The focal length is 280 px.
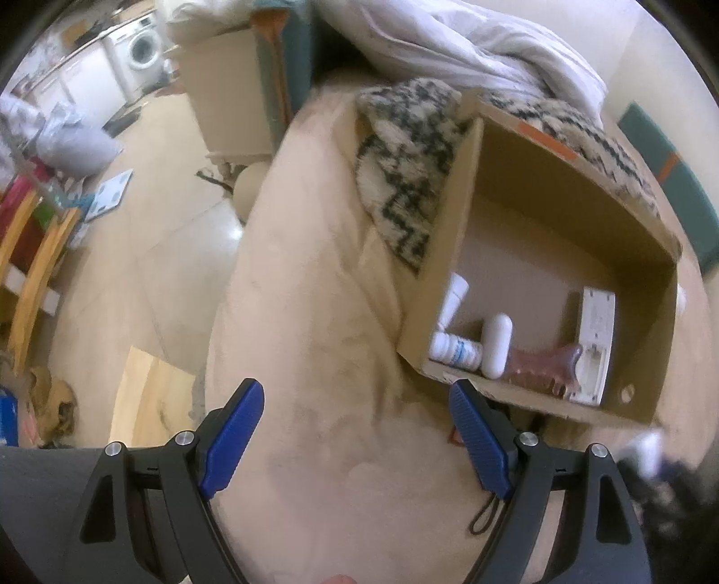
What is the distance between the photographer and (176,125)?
41.57 inches

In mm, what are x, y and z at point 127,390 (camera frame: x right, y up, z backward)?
(-567, -208, -486)

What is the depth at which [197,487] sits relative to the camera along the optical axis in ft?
0.167

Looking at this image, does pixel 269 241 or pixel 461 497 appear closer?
pixel 461 497

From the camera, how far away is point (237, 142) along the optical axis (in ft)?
2.251

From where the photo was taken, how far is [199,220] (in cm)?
82.5

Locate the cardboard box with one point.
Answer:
(449, 234)

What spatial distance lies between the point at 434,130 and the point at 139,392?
0.769m

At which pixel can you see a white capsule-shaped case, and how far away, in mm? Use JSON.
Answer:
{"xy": [496, 346], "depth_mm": 208}

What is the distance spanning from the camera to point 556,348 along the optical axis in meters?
0.235

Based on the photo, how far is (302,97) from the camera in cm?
36.9

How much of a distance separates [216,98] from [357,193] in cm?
63.1

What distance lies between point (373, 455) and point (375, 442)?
0.036ft

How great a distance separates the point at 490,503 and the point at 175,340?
811 millimetres

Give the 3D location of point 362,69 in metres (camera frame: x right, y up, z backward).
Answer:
(0.012, 0.501, -0.430)

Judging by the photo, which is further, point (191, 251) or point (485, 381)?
point (191, 251)

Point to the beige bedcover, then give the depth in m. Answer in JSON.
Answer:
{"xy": [314, 314], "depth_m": 0.242}

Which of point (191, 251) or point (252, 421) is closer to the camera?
point (252, 421)

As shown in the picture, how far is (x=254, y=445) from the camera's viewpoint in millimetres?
197

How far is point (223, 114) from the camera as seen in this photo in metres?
0.582
